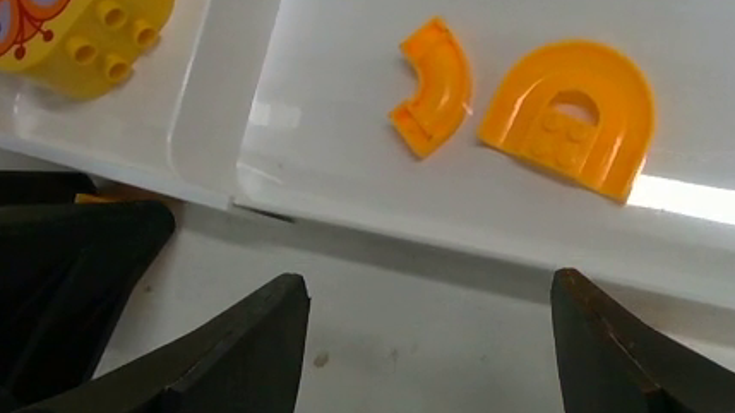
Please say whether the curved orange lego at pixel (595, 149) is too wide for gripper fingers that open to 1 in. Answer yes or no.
yes
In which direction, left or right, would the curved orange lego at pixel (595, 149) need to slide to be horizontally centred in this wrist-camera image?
left
